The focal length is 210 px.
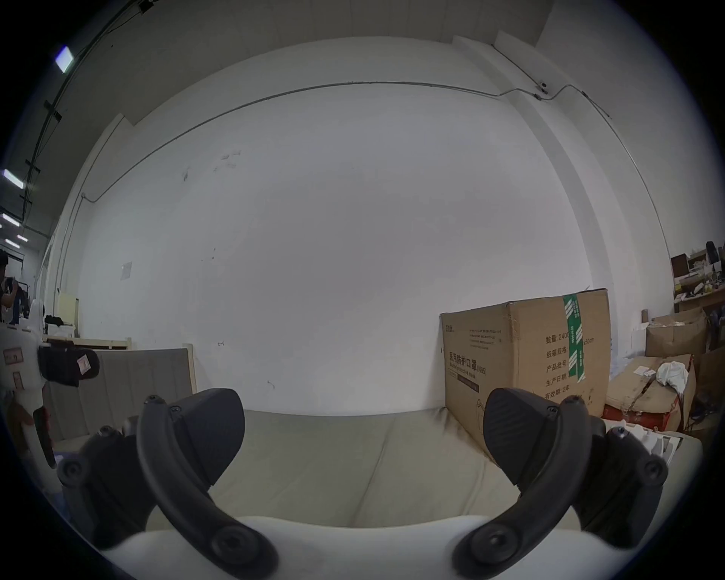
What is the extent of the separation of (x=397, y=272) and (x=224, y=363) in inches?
43.04

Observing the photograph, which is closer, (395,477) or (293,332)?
(395,477)

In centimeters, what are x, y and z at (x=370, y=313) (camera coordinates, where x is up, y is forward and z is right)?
(-11.3, 102.1, 3.9)

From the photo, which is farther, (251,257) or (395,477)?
(251,257)

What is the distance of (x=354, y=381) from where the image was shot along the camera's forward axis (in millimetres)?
967

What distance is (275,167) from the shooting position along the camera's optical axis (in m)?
1.216

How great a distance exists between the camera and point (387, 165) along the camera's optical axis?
1146mm

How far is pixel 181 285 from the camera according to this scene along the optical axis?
3.710 feet

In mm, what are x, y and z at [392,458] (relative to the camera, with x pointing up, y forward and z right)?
(-517, 526, 93)

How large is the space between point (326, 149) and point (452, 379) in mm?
1504

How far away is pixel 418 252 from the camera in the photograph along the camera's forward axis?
1.051 metres

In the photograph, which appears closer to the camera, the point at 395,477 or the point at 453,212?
the point at 395,477

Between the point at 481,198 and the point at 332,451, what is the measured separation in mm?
1430

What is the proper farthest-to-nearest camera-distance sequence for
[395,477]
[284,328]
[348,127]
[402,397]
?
[348,127]
[284,328]
[402,397]
[395,477]

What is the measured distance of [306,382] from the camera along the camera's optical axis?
3.213 feet

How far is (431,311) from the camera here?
1002mm

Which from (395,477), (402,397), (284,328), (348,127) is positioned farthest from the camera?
(348,127)

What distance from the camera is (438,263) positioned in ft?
3.392

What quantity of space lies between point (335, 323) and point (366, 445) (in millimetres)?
568

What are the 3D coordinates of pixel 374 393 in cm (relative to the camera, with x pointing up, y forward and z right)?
(-49.2, 94.8, 5.9)

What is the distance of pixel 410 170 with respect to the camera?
1.128 meters

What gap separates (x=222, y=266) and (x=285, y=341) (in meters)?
0.626

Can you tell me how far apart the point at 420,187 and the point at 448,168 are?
245 millimetres
